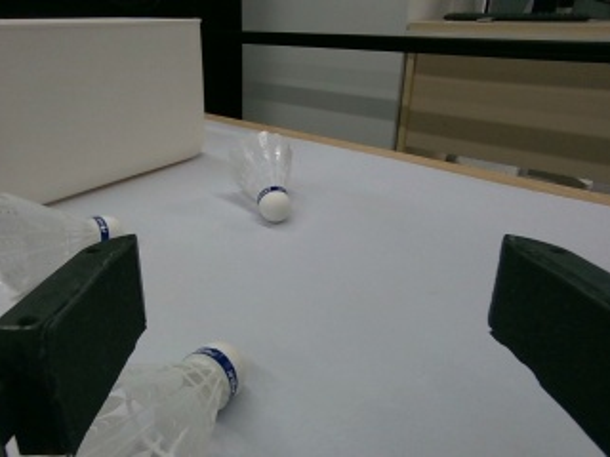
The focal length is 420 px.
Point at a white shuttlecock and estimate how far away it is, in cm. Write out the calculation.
Position in the image: (262, 155)
Edges: (235, 177), (288, 177)
Span in pixels = 288 - 235 = 53 px
True span ≈ 4.7 cm
Depth = focal length * true span / span in pixels = 420 * 4.7 / 53 = 37.2 cm
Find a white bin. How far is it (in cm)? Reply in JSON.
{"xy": [54, 101], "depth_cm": 33.9}
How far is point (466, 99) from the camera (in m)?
1.35
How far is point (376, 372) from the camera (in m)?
0.20
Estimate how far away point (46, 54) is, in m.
0.32
